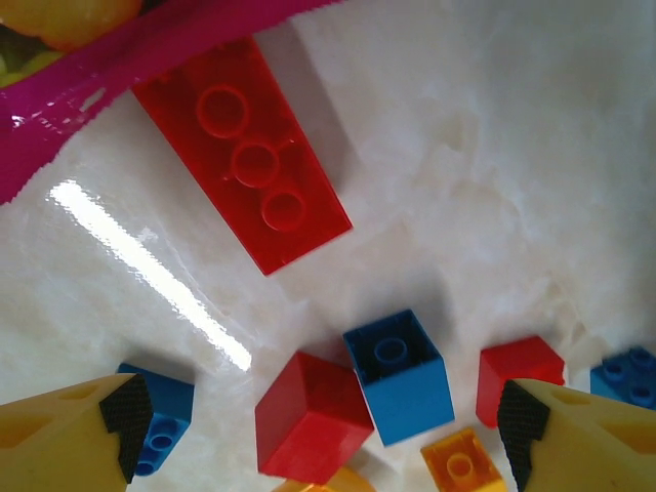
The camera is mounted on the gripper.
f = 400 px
Depth to the red cube at (313,414), please. No need to be exact. Maybe 15 centimeters.
Would you say point (36,281) sits under 22 centimeters away from the camera? Answer yes or no. Yes.
distance from camera to the blue cube at (400,375)? No need to be exact. Approximately 15 centimeters.
